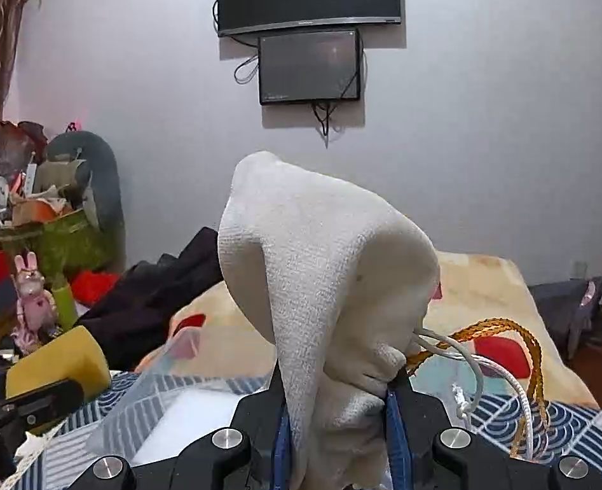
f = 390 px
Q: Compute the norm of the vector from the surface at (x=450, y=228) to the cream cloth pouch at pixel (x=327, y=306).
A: 160 centimetres
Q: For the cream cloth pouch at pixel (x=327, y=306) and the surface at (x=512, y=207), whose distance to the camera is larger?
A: the surface at (x=512, y=207)
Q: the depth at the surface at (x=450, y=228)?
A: 157 centimetres
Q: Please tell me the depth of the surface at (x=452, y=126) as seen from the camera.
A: 144 centimetres
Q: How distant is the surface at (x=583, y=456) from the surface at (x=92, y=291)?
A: 126 centimetres
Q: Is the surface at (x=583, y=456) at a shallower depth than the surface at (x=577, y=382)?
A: yep
